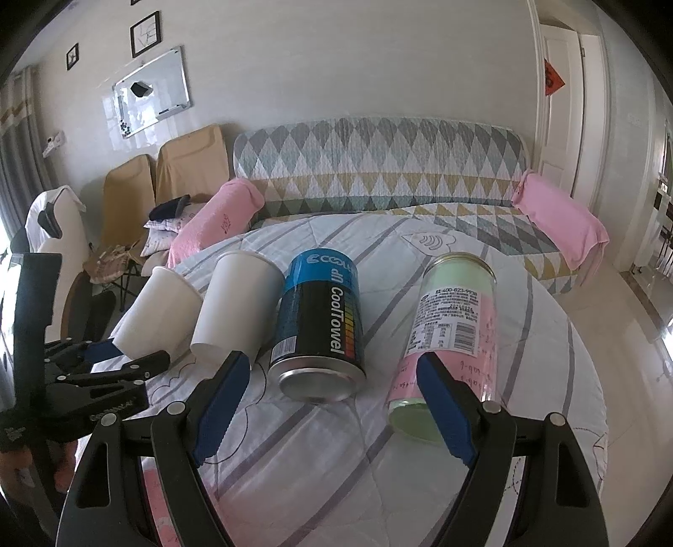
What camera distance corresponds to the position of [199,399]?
76mm

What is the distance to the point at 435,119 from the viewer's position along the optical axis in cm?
103.9

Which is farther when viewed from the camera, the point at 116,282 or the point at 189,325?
the point at 116,282

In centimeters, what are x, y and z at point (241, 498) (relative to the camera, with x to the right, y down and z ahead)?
(-5.9, 13.7, 12.0)

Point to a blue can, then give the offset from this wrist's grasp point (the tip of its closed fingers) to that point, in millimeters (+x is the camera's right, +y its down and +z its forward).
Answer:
(319,332), offset (-9, -10, 25)

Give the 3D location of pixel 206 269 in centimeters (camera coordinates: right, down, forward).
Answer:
(-16.4, -2.5, 31.3)

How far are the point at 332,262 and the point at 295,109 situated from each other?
1.266m

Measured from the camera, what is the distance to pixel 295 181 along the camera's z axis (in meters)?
1.134

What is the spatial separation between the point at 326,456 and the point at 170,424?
11.6 cm

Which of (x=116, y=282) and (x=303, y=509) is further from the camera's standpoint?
(x=116, y=282)

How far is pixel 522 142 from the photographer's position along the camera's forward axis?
977mm

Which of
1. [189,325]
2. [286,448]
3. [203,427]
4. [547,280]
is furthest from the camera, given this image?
[547,280]

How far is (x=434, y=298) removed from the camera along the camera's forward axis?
163mm

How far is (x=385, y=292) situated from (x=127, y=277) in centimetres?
163.8

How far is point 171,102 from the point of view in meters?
0.975

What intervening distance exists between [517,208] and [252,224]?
137.2cm

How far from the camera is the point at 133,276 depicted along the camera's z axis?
151.5cm

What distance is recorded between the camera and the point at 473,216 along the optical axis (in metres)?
1.045

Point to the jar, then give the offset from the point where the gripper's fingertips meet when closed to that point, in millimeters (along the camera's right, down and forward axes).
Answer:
[450,328], offset (67, -14, 7)
